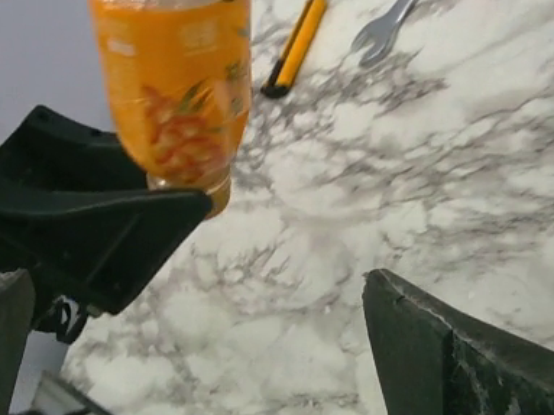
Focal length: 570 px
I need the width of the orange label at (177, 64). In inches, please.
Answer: 2.3 in
